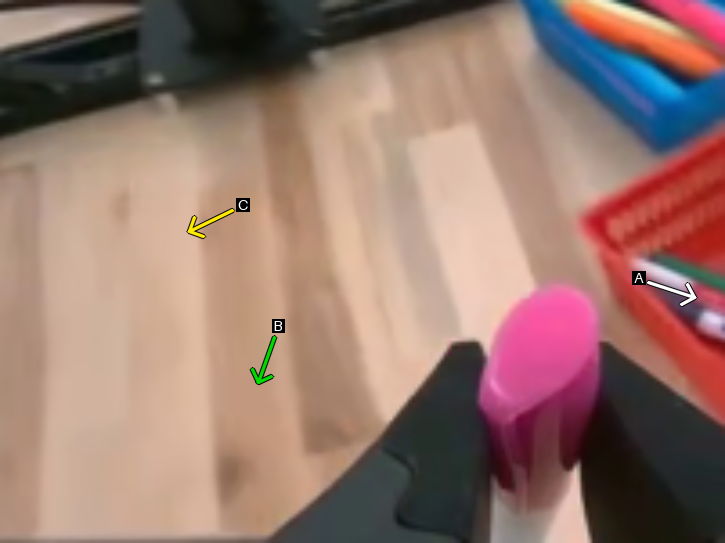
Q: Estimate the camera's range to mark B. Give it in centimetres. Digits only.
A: 41
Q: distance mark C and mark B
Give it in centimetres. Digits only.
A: 12
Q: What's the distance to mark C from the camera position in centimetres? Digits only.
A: 48
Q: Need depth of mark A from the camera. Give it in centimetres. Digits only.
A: 37
